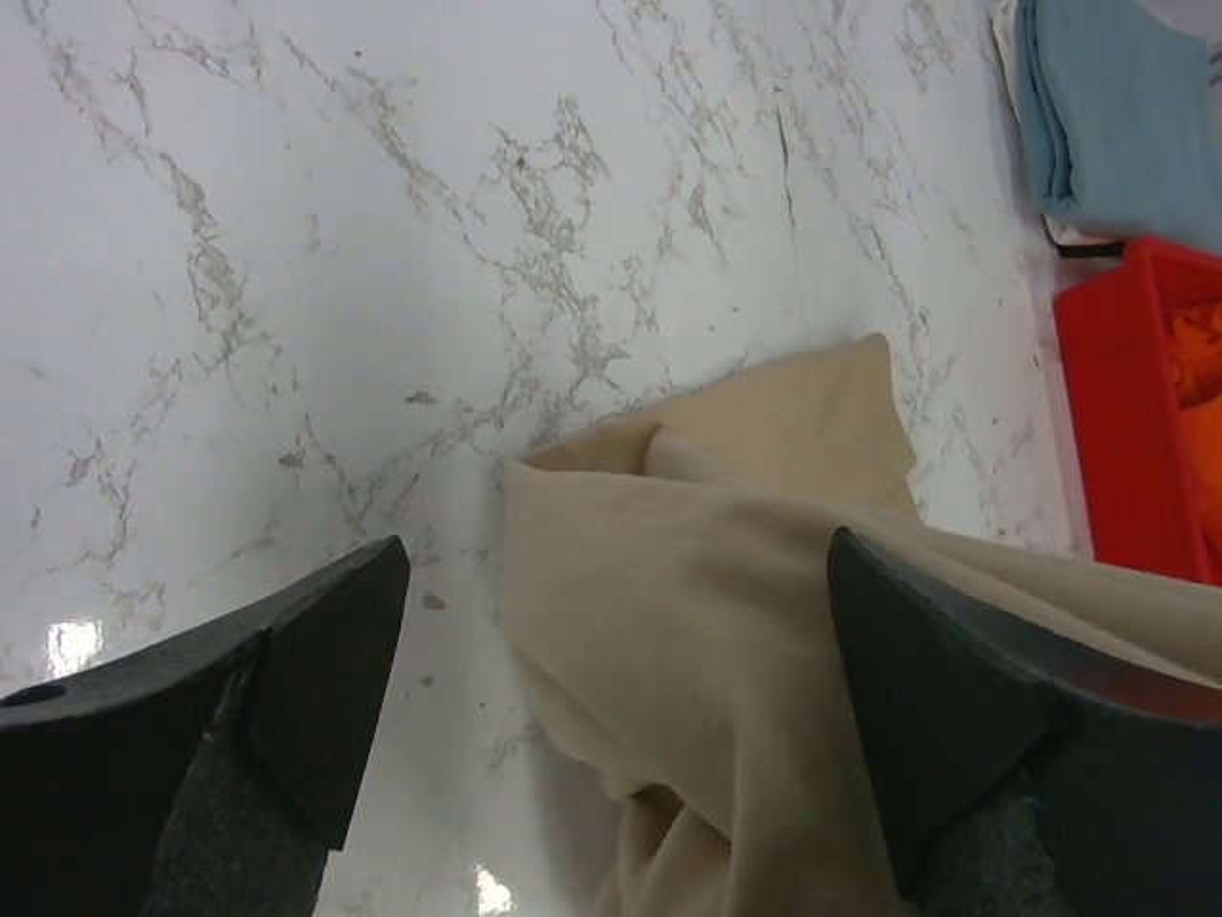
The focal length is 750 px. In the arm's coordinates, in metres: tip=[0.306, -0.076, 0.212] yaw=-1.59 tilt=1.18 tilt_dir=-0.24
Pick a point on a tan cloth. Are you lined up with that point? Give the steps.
Tan cloth: at (669, 616)
Spot straight below the gripper: (403, 604)
Gap right in the image: about 0.023 m
Gap up in the image: about -0.012 m
Image right, in the arm's axes = (cos(yaw), sin(yaw)) = (cos(-1.59), sin(-1.59)) = (-0.019, -1.000)
Image up, in the arm's axes = (-sin(yaw), cos(yaw)) = (1.000, -0.019)
Move = gap right * image right + gap up * image up = 0.023 * (-0.019, -1.000) + (-0.012) * (1.000, -0.019) = (-0.012, -0.023) m
Goal = tip + move = (0.306, -0.076) + (-0.012, -0.023) = (0.294, -0.099) m
Distance to move = sqrt((-0.012)^2 + (-0.023)^2) = 0.026 m
Lined up (within 0.02 m)? 0.026 >= 0.02, so no
